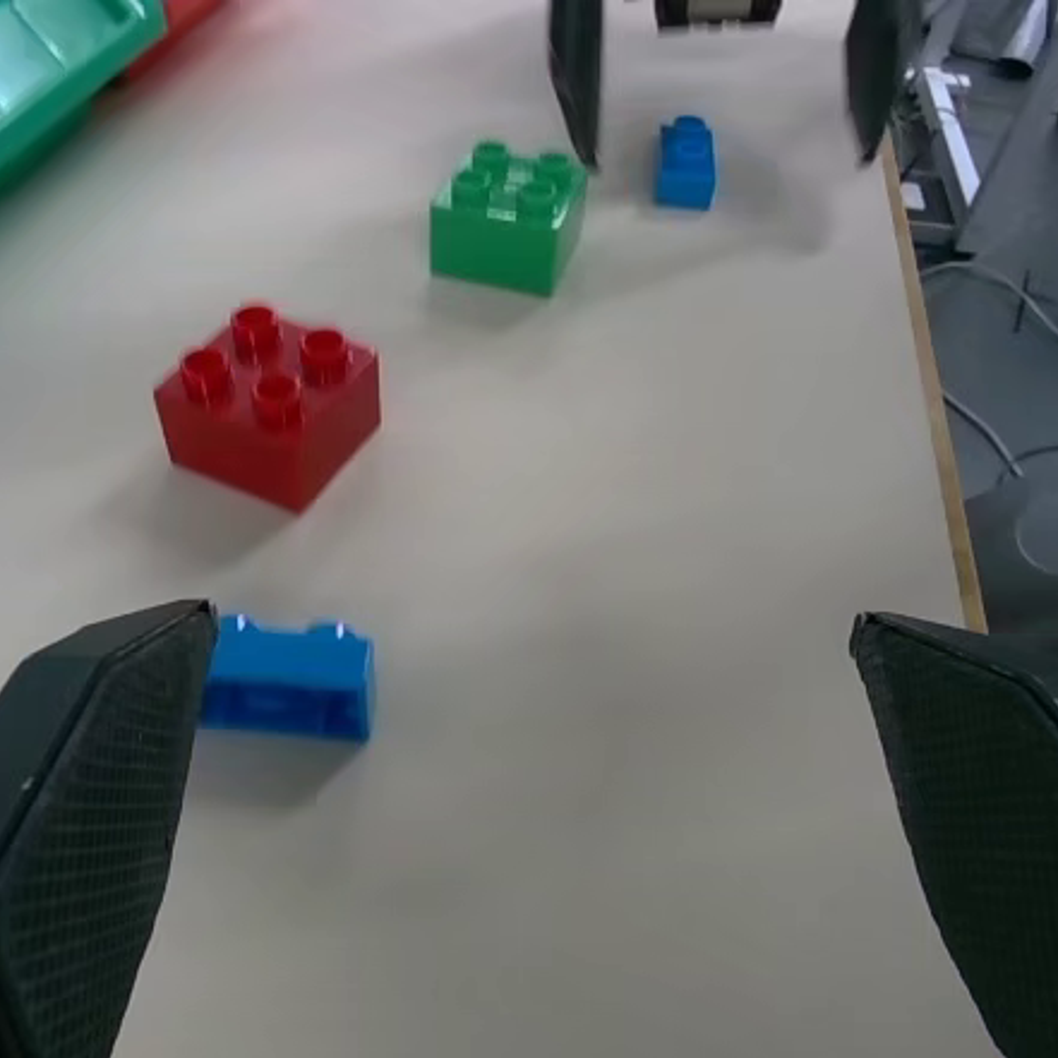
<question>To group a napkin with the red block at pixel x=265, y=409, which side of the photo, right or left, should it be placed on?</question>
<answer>left</answer>
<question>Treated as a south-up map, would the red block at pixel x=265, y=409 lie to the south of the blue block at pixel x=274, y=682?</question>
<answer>yes</answer>
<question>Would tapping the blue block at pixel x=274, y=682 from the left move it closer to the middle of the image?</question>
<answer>yes</answer>
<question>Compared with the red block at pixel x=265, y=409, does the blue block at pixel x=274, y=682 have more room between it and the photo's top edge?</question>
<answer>yes</answer>
